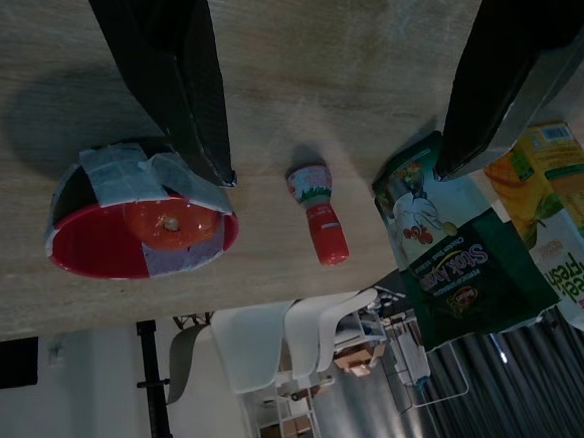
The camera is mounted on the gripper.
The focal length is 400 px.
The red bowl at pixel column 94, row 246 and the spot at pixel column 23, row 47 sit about 145 millimeters from each other.
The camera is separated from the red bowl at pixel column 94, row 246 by 304 millimeters.
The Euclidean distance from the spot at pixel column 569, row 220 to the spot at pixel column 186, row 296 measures 498 millimeters.
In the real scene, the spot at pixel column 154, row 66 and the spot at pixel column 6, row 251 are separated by 386 millimeters, point to point.
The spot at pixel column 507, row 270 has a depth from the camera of 319 millimeters.
